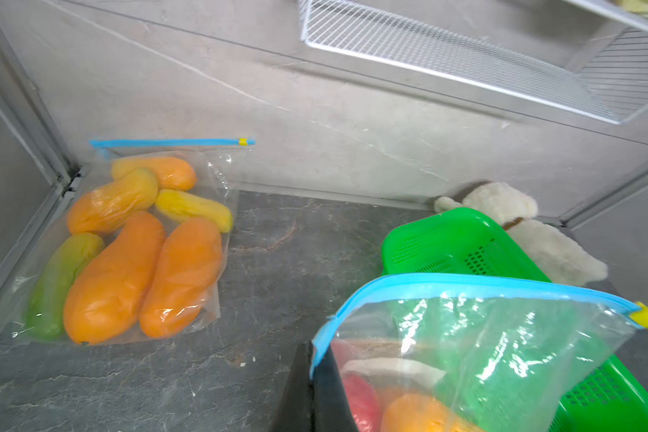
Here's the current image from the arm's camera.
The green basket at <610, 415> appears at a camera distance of 12.3 in.
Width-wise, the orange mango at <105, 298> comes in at 2.9 in.
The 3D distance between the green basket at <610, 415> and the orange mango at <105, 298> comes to 23.7 in.
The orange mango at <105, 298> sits 10.0 in from the camera.
